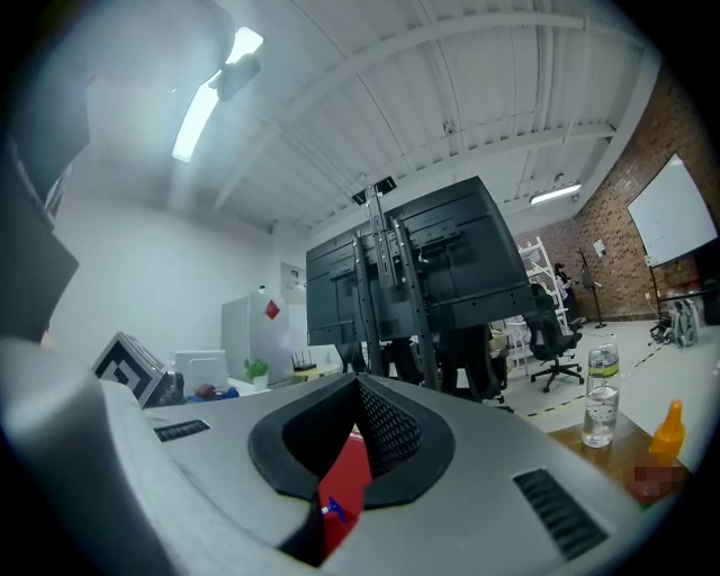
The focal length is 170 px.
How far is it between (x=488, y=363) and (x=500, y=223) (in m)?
1.202

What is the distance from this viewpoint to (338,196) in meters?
2.706

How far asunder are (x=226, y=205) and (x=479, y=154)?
4093mm

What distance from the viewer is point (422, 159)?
7.009ft

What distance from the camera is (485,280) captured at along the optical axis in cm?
68.2

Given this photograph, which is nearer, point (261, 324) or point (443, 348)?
point (443, 348)

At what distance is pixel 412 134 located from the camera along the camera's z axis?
1744 millimetres

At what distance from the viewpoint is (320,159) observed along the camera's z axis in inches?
77.93

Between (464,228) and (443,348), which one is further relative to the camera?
(443,348)

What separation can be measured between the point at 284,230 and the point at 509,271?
332.6cm

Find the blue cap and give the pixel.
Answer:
(332, 507)

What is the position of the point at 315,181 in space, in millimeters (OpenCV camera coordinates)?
(-663, -1658, 2334)

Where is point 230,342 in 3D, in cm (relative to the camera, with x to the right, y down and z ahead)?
(-148.2, 62.0, 164.7)

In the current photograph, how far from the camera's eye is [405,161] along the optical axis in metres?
2.169

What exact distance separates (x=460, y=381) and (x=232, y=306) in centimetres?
256.8

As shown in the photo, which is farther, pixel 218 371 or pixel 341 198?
pixel 341 198

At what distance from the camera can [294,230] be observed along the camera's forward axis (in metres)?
3.194

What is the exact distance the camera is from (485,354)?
1227 mm
